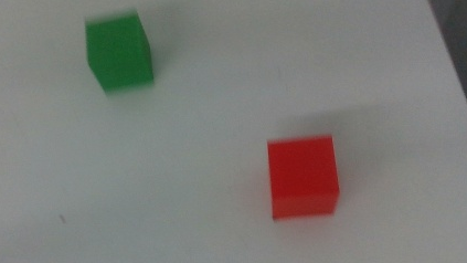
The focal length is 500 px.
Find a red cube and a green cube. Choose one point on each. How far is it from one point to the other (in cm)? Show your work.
Red cube: at (301, 157), depth ~ 37.4 cm
Green cube: at (117, 41), depth ~ 44.8 cm
Offset in the image plane ~ 18.4 cm
Depth offset = 44.8 - 37.4 = 7.4 cm
Distance = sqrt(offset in the image plane**2 + depth offset**2) = sqrt(18.4**2 + 7.4**2) = 19.8 cm
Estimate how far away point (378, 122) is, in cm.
43.3
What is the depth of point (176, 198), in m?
0.436
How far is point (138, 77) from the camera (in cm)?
46.9
